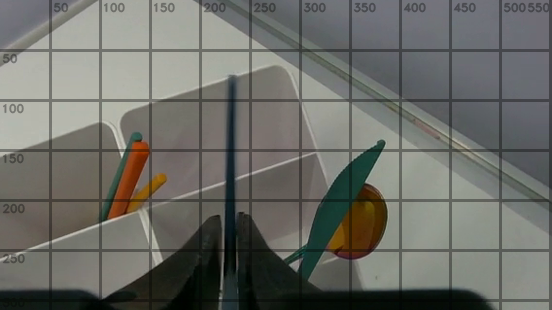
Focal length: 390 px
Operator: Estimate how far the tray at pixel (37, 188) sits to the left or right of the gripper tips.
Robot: 113 millimetres left
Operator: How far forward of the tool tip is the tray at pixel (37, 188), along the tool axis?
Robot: ~55 millimetres
